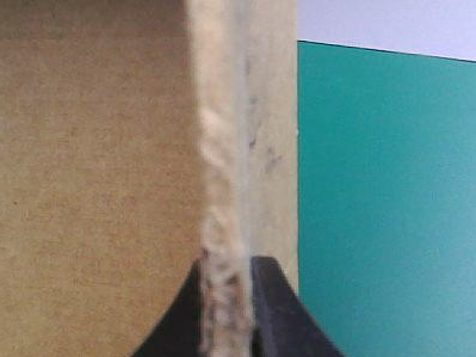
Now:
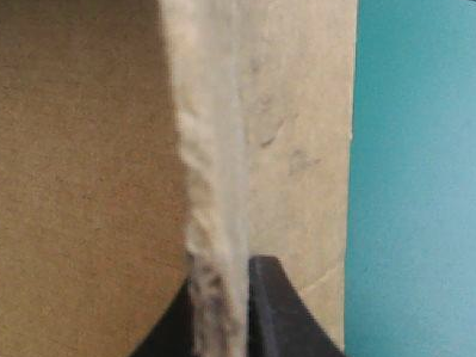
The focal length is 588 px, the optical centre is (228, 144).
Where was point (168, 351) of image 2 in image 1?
on the gripper
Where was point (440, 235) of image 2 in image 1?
[427, 256]
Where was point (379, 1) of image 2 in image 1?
[372, 64]
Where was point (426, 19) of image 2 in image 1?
[411, 76]
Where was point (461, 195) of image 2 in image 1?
[444, 220]
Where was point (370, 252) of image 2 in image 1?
[368, 273]
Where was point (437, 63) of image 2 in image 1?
[421, 112]
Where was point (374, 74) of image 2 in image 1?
[368, 125]
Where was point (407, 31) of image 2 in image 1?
[395, 87]
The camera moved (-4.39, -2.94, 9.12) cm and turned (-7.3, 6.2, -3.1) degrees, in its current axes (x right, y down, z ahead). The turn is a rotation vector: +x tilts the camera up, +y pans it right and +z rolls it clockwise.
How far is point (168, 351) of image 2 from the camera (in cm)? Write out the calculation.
In image 1: it moves with the camera, so can't triangulate
Estimated depth ~ 8.3 cm
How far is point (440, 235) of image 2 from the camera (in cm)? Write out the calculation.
In image 1: (427, 256)
Lens distortion: small
Corrected for the turn = (427, 256) rotated by (7.3, -6.2, 3.1) degrees = (352, 186)
Disparity in x = 352 - 440 = -88 px
Pixels from centre = 352 - 228 = 124 px
Depth = (focal length * move right - pixels from centre * move ahead) / disparity = (588 * (-4.39) - 124 * 9.12) / (-88) = (-2581.32 - 1130.88) / (-88) = -3712.2 / (-88) = 42.2 cm
